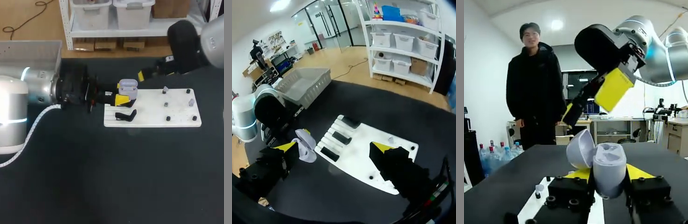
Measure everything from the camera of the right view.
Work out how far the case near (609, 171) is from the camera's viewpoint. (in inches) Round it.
Around 4 in.
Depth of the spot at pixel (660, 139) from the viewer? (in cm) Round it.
211 cm from the camera.
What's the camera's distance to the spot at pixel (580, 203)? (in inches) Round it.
3 in.
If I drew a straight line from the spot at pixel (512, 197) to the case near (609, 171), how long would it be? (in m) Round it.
roughly 0.28 m
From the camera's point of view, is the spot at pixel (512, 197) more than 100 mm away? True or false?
true
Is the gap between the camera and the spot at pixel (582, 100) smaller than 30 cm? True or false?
true
